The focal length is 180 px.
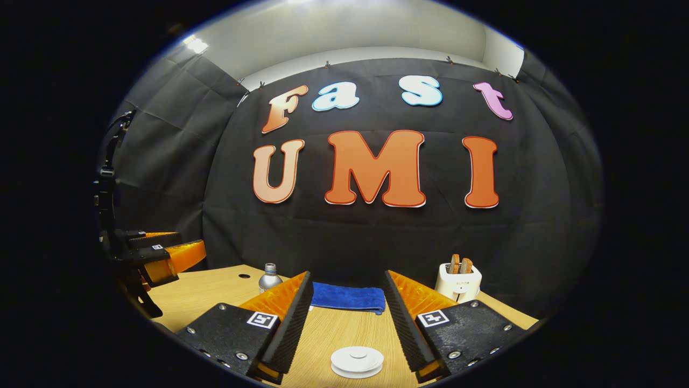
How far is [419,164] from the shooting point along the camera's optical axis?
21.21 inches

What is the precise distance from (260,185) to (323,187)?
308mm

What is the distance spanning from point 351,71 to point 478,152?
0.802 meters

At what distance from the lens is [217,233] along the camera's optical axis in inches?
27.47

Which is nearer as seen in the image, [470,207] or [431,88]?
[470,207]

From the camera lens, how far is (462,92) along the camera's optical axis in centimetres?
50.3

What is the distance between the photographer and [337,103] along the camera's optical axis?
676 mm

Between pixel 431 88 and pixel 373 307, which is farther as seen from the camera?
pixel 431 88

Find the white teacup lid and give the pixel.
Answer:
(357,360)

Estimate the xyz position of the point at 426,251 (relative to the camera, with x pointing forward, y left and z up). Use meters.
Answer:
(0.528, -0.284, -0.210)

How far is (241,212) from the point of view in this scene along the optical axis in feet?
2.306

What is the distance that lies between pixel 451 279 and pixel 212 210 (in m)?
1.099

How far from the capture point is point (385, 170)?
57.1 cm

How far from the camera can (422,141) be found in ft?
1.758

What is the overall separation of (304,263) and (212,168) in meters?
0.822

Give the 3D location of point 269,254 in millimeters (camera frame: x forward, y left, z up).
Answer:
(683, 342, -287)

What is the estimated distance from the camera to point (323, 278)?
616mm

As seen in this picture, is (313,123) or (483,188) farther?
(313,123)
